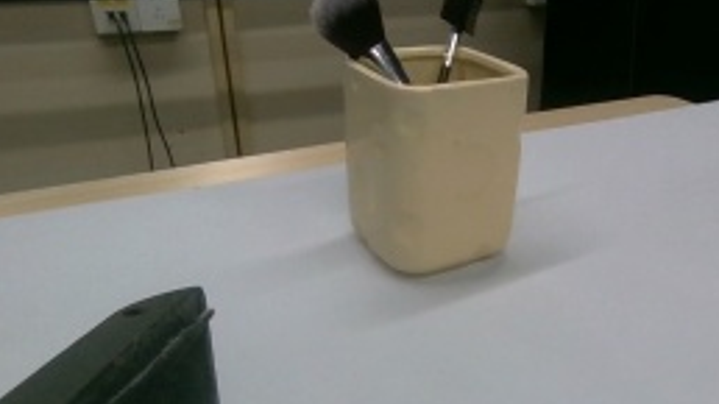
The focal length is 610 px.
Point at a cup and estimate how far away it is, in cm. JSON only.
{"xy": [433, 135], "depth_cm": 29.5}
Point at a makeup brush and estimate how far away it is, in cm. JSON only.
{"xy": [346, 9], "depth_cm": 30.7}
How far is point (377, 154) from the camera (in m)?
0.31
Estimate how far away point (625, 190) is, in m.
0.46
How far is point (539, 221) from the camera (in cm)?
41.2
